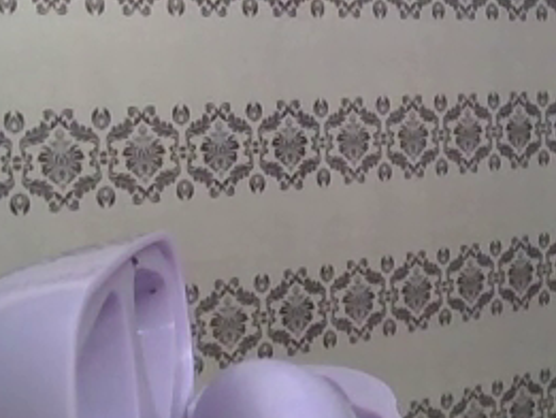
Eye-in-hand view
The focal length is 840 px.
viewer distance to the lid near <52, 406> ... 58 mm
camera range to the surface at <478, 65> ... 740 mm
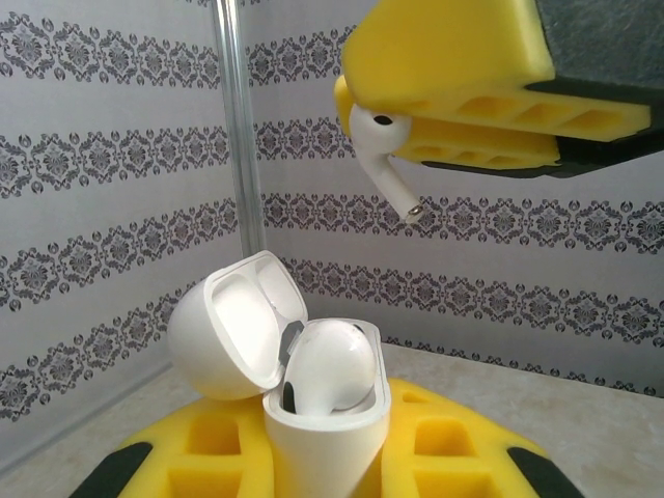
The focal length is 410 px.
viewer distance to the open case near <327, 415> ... 66 mm
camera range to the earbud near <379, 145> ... 93 mm
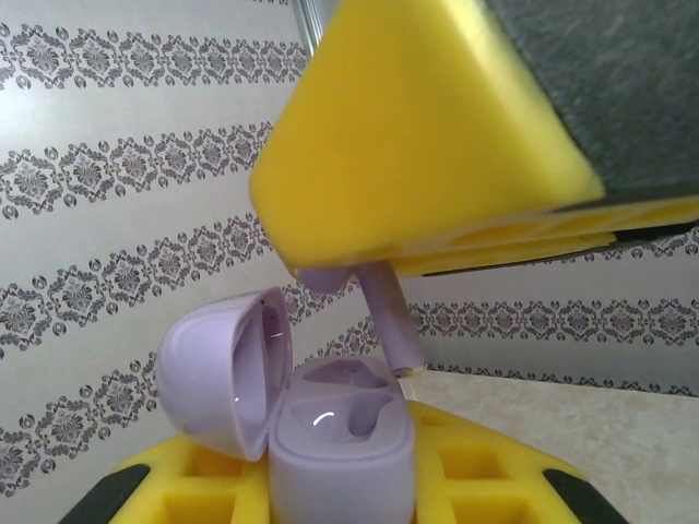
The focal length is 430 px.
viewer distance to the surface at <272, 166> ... 56 mm
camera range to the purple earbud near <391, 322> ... 71 mm
